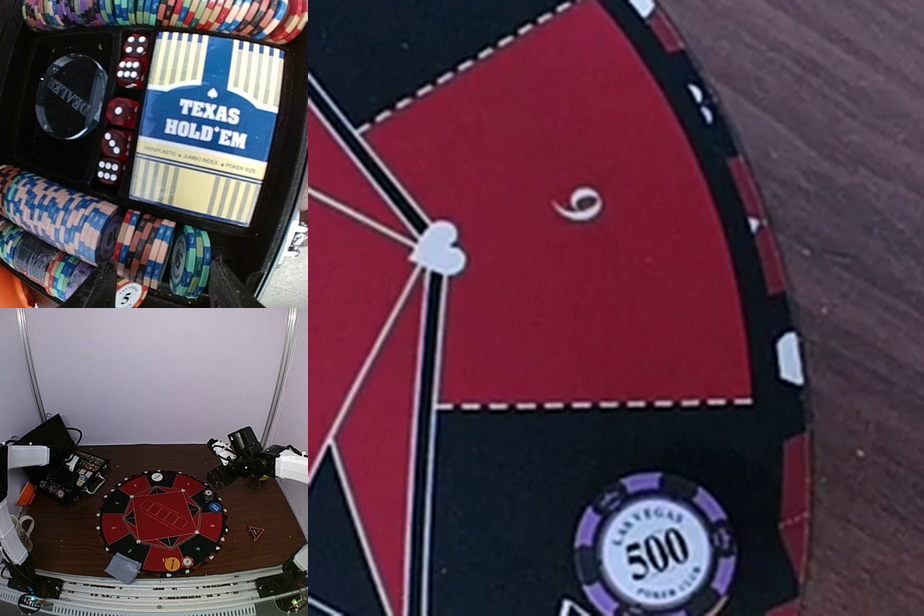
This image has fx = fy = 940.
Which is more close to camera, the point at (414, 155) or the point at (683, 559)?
Should be the point at (683, 559).
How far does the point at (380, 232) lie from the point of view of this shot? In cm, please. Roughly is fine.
That's 27 cm.
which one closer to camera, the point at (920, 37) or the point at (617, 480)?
The closer one is the point at (617, 480).
